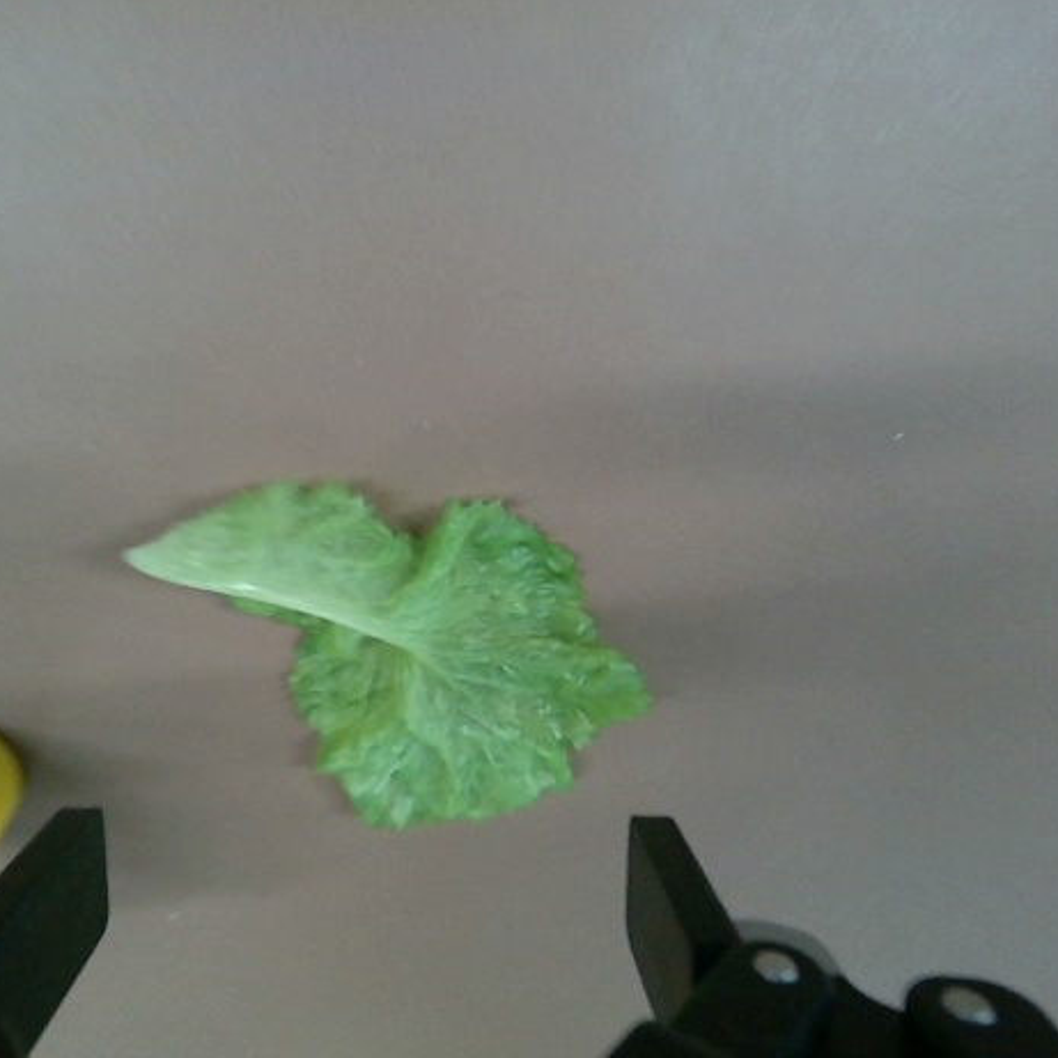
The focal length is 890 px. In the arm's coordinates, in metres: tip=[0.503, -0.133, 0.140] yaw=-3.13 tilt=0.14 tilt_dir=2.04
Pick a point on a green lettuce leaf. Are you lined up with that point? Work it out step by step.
Green lettuce leaf: at (455, 673)
Where the gripper would land: (369, 612)
Offset right in the image ≈ 0.028 m
Offset up in the image ≈ -0.025 m
Image right, in the arm's axes = (cos(yaw), sin(yaw)) = (cos(-3.13), sin(-3.13)) = (-1.000, -0.012)
Image up, in the arm's axes = (-sin(yaw), cos(yaw)) = (0.012, -1.000)
Move = offset right × image right + offset up × image up = 0.028 × (-1.000, -0.012) + (-0.025) × (0.012, -1.000) = (-0.028, 0.025) m
Goal = tip + move = (0.503, -0.133) + (-0.028, 0.025) = (0.475, -0.108) m
Distance to move = √((-0.028)² + 0.025²) = 0.038 m
Lined up (within 0.02 m)? 0.038 ≥ 0.02, so no
